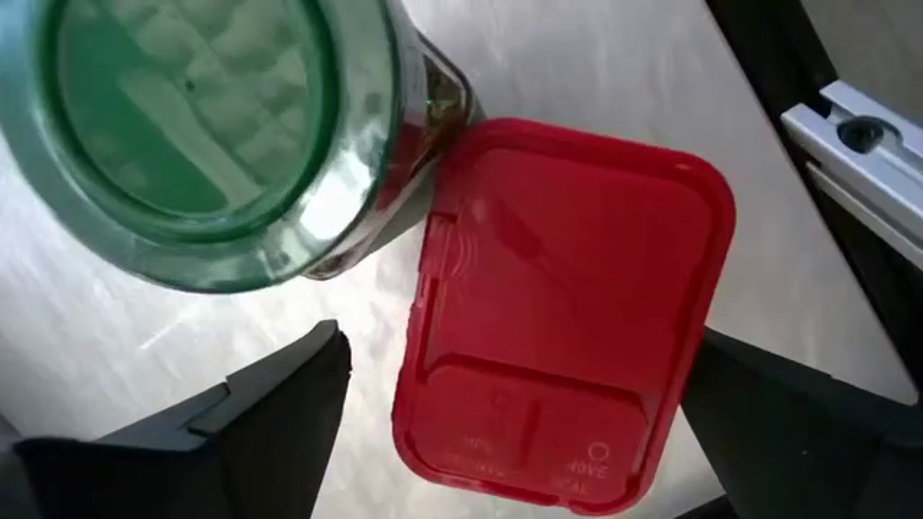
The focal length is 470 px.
Pushing the red flat-lidded spice container seen at [561, 332] to the green-lidded jar seen at [202, 130] moves it, in depth from the camera, closer
In the image, the sideways direction toward the green-lidded jar seen at [202, 130] for the gripper is left.
In this photo, the way the red flat-lidded spice container seen at [561, 332] must go, left or right, to reach the green-lidded jar seen at [202, 130] is left.
Looking at the image, the red flat-lidded spice container seen at [561, 332] is positioned relative to the green-lidded jar seen at [202, 130] in this vertical direction: down.
